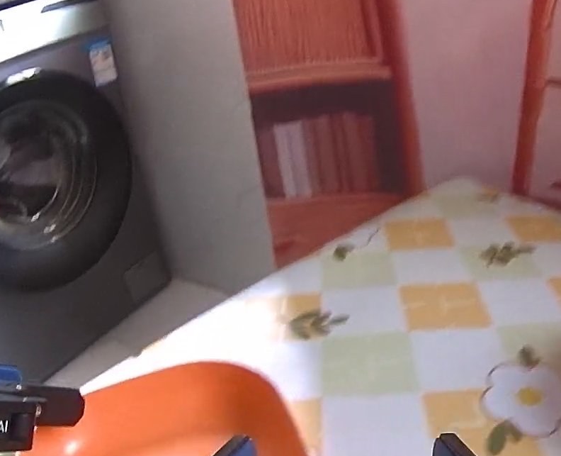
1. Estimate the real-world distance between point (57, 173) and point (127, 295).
37.6 centimetres
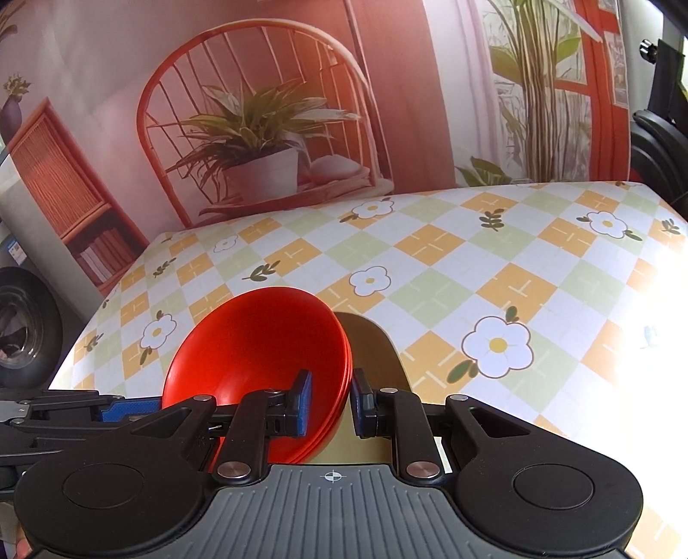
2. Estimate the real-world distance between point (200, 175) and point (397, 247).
40.9 centimetres
